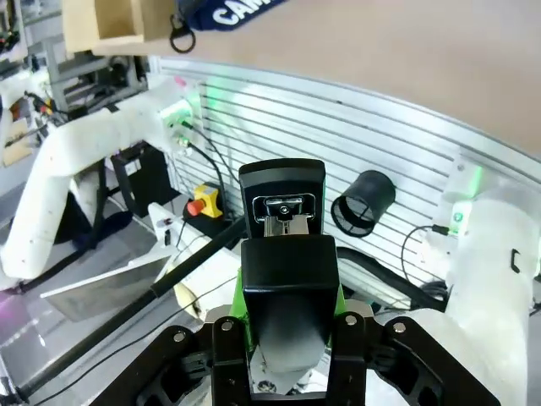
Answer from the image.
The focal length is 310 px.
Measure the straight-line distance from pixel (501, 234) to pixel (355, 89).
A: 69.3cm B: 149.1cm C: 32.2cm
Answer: C: 32.2cm
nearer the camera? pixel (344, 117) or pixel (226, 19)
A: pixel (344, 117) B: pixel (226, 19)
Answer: B: pixel (226, 19)
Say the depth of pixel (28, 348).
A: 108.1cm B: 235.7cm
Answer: B: 235.7cm
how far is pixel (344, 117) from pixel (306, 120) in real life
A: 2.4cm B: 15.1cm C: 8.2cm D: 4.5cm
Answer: C: 8.2cm
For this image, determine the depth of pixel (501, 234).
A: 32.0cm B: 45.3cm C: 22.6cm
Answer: A: 32.0cm
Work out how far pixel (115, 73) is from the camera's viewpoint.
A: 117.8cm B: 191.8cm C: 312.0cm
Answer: B: 191.8cm
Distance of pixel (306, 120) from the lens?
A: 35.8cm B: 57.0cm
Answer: B: 57.0cm
